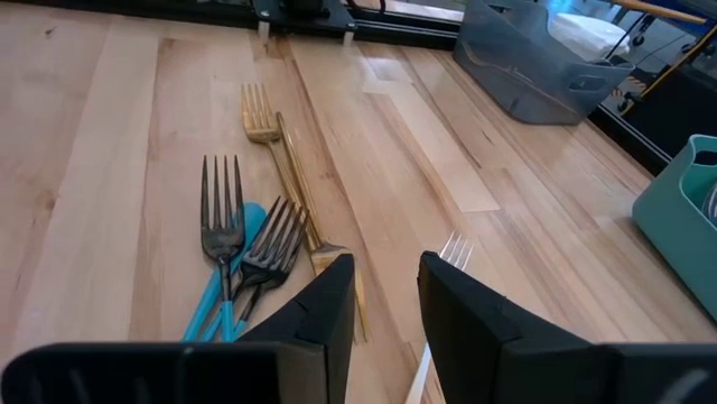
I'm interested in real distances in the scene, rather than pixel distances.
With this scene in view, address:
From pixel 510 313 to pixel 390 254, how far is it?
7.12 inches

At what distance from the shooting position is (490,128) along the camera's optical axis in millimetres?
406

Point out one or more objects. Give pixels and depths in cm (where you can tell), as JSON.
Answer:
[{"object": "gold fork", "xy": [260, 132], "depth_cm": 29.5}, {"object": "silver fork", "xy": [452, 253]}]

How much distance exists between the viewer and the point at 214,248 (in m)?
0.213

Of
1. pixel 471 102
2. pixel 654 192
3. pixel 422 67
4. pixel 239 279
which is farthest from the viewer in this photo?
pixel 422 67

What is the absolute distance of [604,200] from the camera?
0.360 m

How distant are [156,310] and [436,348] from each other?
15.8cm

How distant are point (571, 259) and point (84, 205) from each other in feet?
1.137

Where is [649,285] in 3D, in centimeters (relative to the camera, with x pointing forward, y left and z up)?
(28.9, -23.5, -6.6)

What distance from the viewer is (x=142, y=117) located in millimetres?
284

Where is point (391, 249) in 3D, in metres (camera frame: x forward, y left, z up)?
(0.252, -0.024, -0.032)

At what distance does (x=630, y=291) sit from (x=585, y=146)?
0.213m

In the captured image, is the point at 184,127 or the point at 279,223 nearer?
the point at 279,223

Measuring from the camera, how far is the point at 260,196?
0.257 metres

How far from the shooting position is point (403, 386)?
0.622 feet

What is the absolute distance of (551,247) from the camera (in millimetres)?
293

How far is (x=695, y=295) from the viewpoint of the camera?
293 mm

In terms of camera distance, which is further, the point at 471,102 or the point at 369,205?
the point at 471,102
